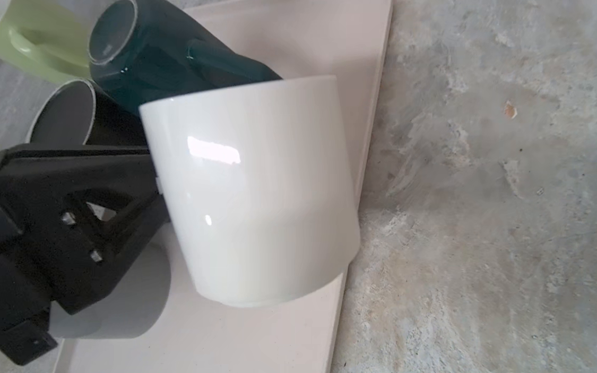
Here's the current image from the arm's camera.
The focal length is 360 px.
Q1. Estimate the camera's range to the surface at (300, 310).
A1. 25.8 cm

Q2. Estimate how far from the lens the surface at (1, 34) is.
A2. 42.1 cm

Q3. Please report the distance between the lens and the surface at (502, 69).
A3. 23.0 cm

